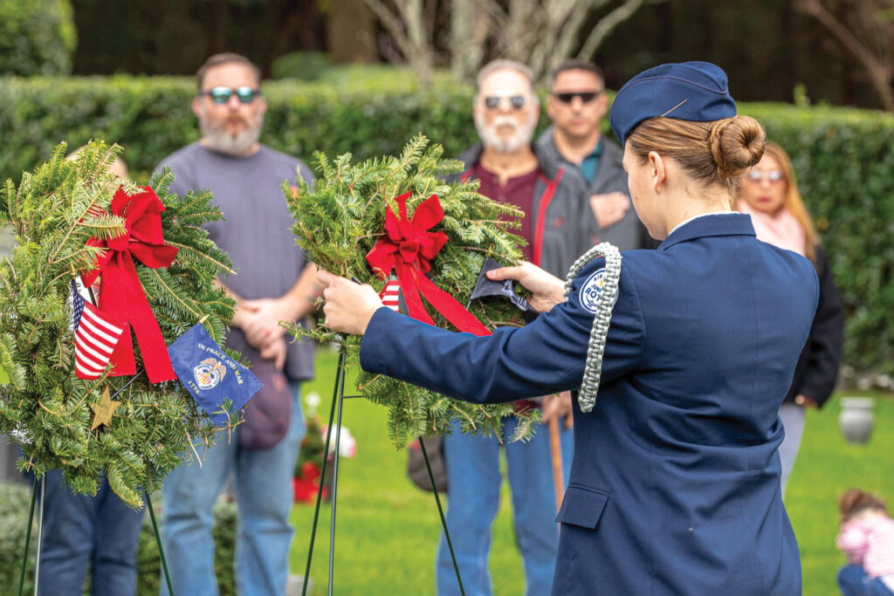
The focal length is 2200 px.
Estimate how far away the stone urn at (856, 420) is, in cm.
1778.1
